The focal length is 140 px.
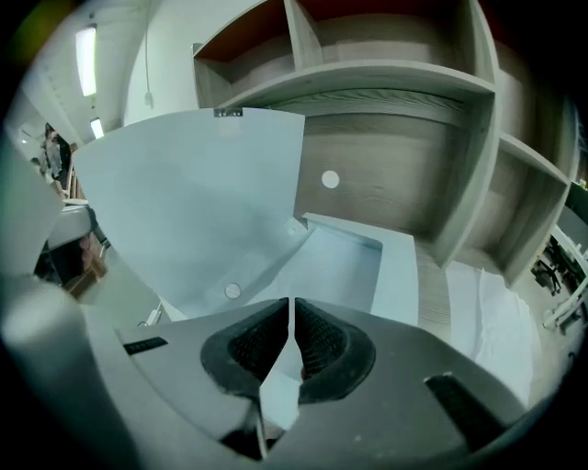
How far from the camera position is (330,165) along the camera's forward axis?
34.1cm

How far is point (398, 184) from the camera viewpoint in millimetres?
279

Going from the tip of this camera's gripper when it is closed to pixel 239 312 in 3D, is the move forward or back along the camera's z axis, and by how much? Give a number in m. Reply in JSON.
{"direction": "back", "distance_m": 0.026}

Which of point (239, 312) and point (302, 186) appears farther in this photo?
point (302, 186)

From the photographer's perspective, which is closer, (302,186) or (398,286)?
(398,286)

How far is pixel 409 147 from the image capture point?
0.728 feet

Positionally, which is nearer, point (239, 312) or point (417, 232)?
point (239, 312)

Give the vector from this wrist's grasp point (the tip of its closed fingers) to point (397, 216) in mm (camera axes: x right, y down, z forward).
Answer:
(282, -98, 213)

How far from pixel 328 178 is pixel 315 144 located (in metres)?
0.098

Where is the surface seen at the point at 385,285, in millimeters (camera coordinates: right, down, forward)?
(114, 67, 150)

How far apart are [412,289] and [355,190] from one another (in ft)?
0.917

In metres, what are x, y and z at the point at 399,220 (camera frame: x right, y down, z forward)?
(0.283, -0.033, 0.322)

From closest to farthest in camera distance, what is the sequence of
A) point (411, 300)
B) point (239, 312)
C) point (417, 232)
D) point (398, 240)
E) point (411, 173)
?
point (239, 312) < point (411, 300) < point (398, 240) < point (411, 173) < point (417, 232)

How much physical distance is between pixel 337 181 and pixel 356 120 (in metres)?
0.159

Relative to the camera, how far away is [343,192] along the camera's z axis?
36.5 centimetres

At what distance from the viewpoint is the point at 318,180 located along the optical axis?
1.252ft

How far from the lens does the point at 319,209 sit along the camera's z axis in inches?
17.10

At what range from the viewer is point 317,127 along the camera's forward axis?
296 millimetres

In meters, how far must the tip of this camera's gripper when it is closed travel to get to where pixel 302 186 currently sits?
0.370

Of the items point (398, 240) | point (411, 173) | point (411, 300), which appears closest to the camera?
point (411, 300)

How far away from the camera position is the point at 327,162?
34.1cm

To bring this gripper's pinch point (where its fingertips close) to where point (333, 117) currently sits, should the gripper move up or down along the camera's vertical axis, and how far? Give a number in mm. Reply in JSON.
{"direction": "up", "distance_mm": 327}

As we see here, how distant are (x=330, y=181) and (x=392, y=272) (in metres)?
0.285

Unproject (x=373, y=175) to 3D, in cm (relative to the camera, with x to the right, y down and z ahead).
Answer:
(19.5, -14.1, 30.1)

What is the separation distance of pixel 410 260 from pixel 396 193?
0.646ft

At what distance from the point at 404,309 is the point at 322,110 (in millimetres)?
404

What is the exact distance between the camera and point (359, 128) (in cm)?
25.4
